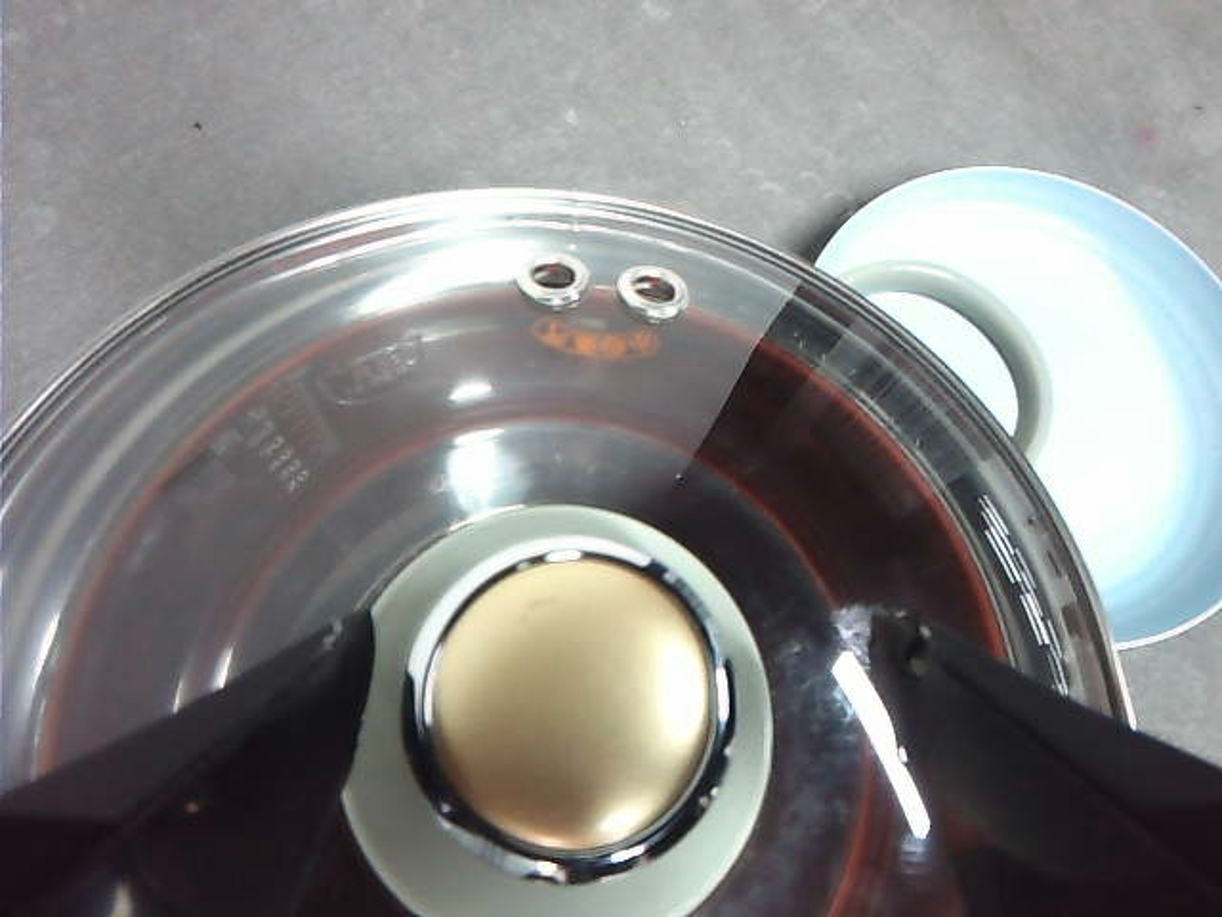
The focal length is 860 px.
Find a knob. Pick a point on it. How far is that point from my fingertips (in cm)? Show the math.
Where the fingertips would meet: pixel (624, 634), depth ≈ 13.3 cm
Knob: pixel (573, 705), depth ≈ 11.6 cm
Ahead = object depth − fingertip depth = 11.6 − 13.3 = -1.7 cm
Right of the fingertips ≈ -0.7 cm
Down from the fingertips ≈ 0.6 cm
Distance = √(ahead² + right² + down²) = √((-1.7)² + (-0.7)² + 0.6²) = 1.9 cm
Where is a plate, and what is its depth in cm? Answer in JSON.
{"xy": [1068, 383], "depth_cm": 36.5}
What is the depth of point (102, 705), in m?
0.149
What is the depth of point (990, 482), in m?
0.177
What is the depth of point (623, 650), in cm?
11.9
